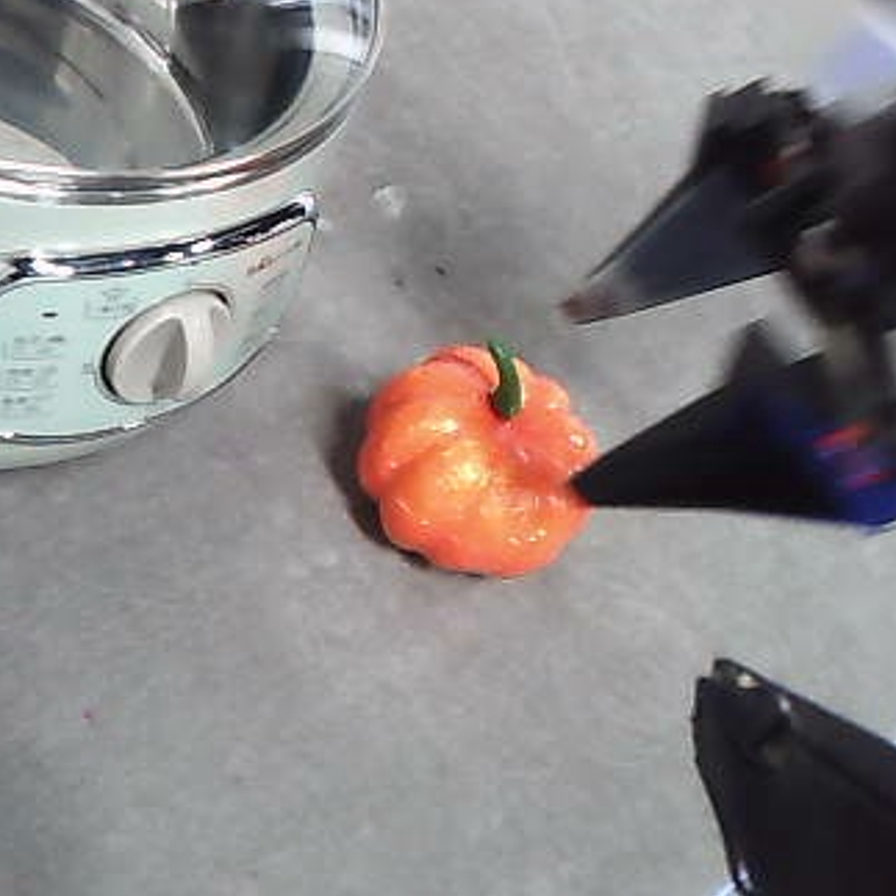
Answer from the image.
The axial distance from the jaws to the orange pumpkin at (x=475, y=445) is 285 mm.
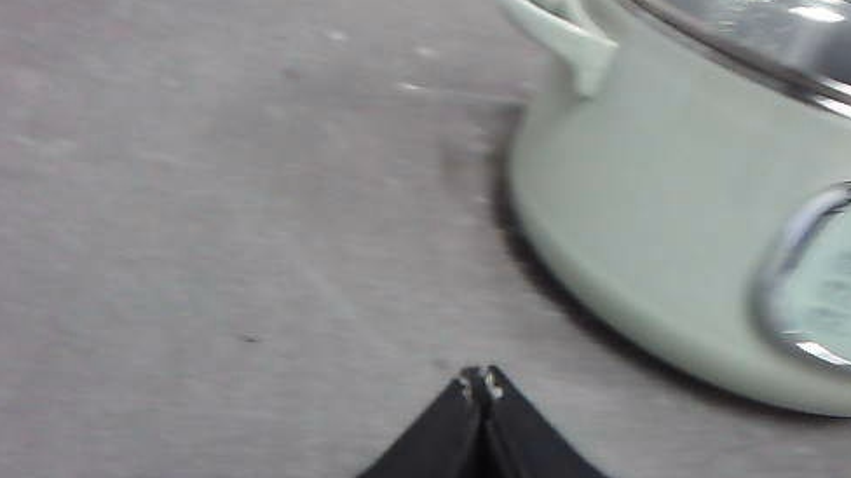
The axial distance from the jaws to the pot at (x=768, y=154) is 157 mm.
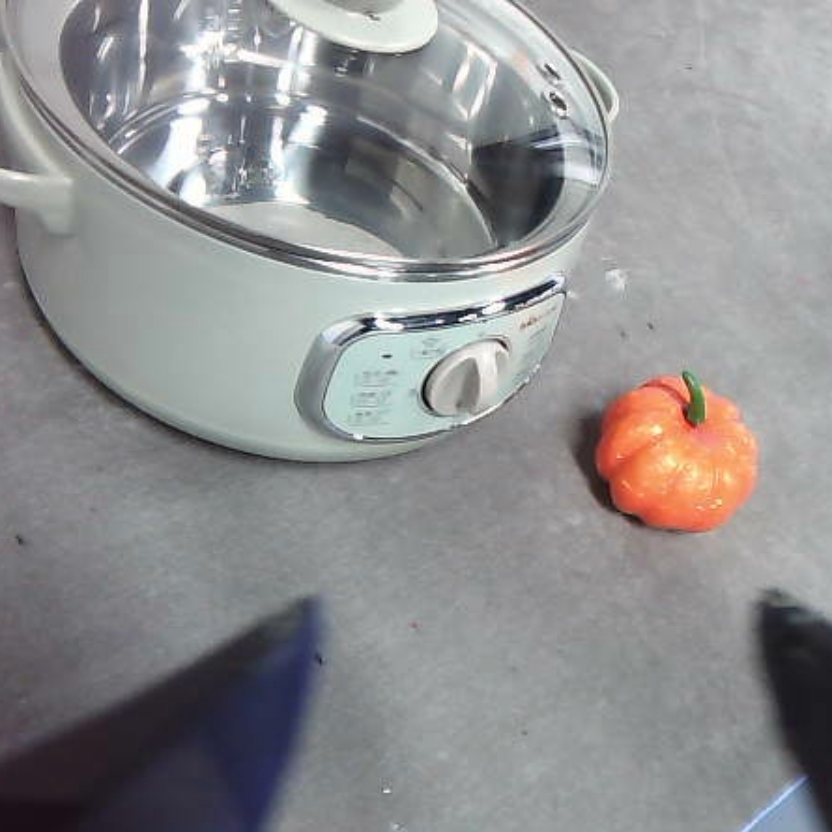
The axial distance from the jaws to the lid at (x=449, y=157) is 371 mm.
